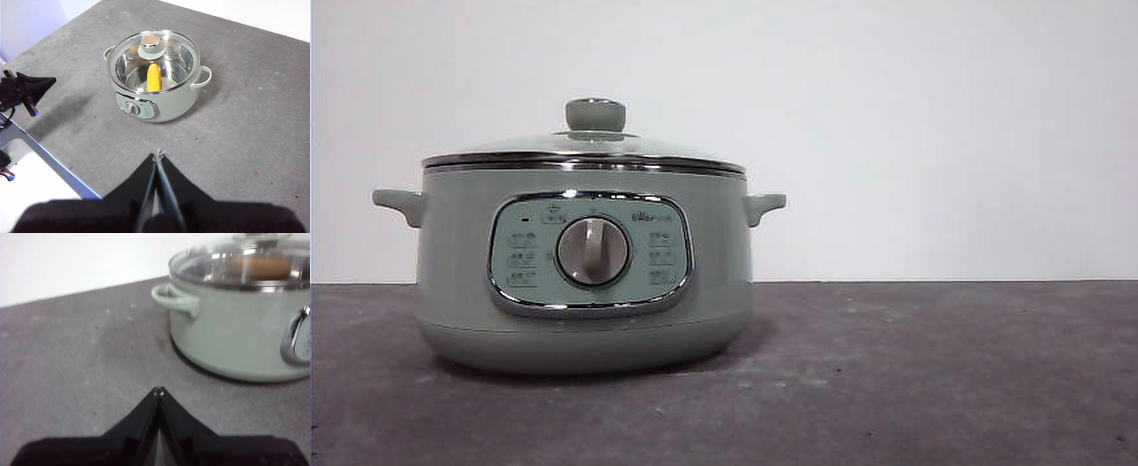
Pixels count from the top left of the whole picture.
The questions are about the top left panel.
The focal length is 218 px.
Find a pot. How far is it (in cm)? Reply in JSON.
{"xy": [159, 99], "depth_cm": 50.6}
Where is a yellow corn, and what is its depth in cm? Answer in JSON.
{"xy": [153, 77], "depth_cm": 59.9}
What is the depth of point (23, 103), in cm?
51.9
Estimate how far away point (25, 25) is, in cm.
132.6
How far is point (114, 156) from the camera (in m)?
0.56
